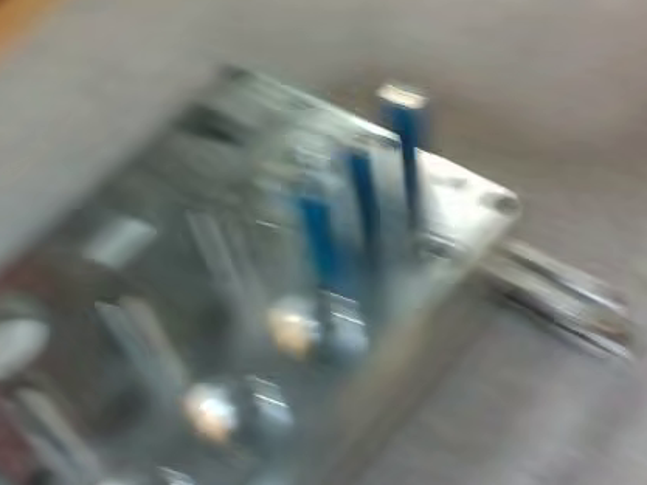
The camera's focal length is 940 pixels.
- How far would I have to move to get from the metal fixture at pixel x=172, y=352 to the point at x=126, y=24 in a straight line? (Unit: cm)
- 29.1 centimetres
- Estimate the distance between the camera and the point at x=225, y=53. (Unit: cm)
- 57.0 centimetres
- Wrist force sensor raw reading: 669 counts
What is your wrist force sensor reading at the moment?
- My wrist force sensor reads 669 counts.
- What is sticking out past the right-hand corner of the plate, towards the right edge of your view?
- A shiny metal bar or handle
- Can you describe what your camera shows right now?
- A blurry view of a shiny metal plate or fixture with blue posts and rounded metal parts on it, resting on a greyish surface.
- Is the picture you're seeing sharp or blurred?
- Blurred
- Is the metal fixture at pixel x=172, y=352 less than 70 centimetres out from the lens? Yes or no?
- Yes
